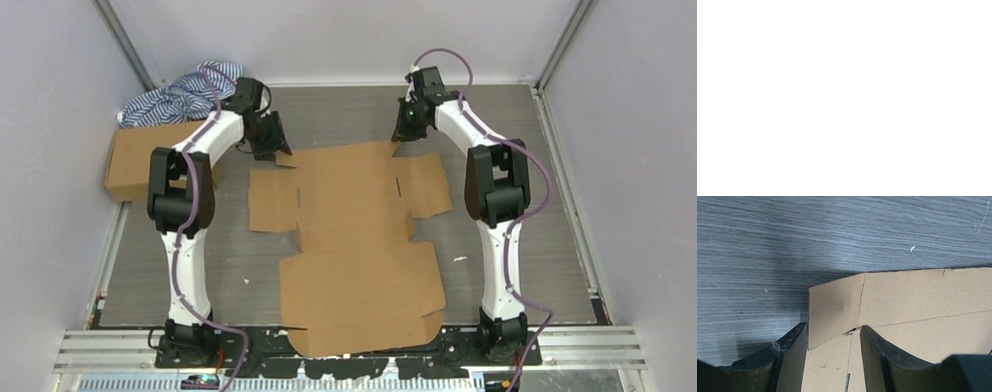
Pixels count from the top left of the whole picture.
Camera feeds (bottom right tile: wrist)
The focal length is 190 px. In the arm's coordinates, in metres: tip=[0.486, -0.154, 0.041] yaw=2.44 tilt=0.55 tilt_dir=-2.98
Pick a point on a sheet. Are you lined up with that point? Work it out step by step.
Sheet: at (913, 307)
Spot straight below the gripper: (823, 312)
Offset right in the image ≈ 0.102 m
Offset up in the image ≈ -0.015 m (as if seen from straight overhead; perspective puts the point's pixel above the landing spot)
Image right, in the arm's axes = (cos(yaw), sin(yaw)) = (cos(2.44), sin(2.44)) = (-0.764, 0.645)
Image up, in the arm's axes = (-sin(yaw), cos(yaw)) = (-0.645, -0.764)
Move = offset right * image right + offset up * image up = 0.102 * (-0.764, 0.645) + (-0.015) * (-0.645, -0.764) = (-0.068, 0.077) m
Target = tip + move = (0.486, -0.154) + (-0.068, 0.077) = (0.418, -0.077) m
Distance to move = sqrt((-0.068)^2 + 0.077^2) = 0.103 m
Lined up (within 0.02 m)? 0.103 >= 0.02, so no
